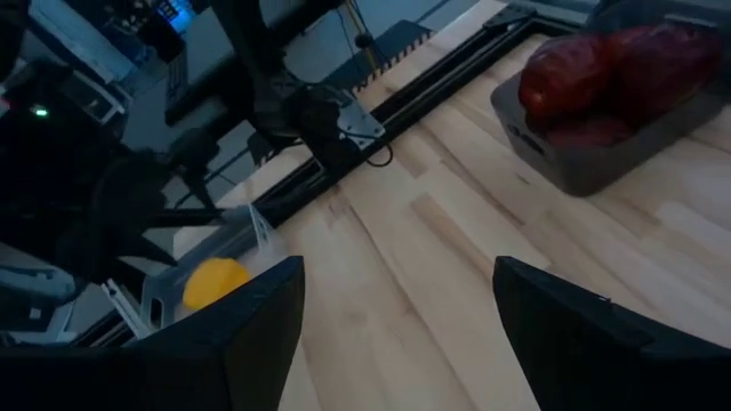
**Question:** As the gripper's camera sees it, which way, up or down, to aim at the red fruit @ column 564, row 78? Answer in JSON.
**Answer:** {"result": "up"}

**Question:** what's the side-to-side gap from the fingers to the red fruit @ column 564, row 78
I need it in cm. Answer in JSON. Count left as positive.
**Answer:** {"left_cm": -16.5}

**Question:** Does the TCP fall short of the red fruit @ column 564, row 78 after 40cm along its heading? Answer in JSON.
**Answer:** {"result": false}

